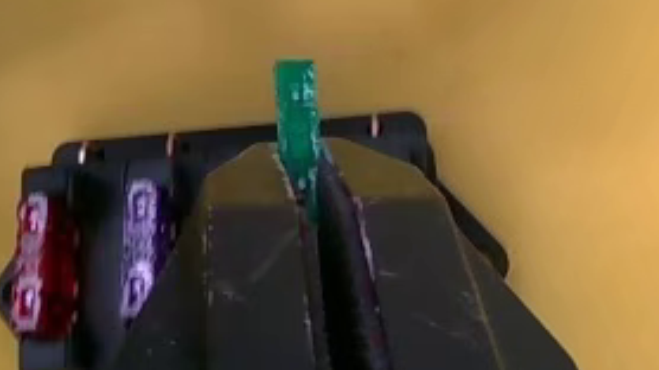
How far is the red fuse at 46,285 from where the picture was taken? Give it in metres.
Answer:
0.140 m
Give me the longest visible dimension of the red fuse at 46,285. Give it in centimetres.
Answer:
2.1 cm
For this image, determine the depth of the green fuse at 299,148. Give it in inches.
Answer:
3.7 in
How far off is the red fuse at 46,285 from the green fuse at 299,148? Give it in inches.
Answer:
2.5 in
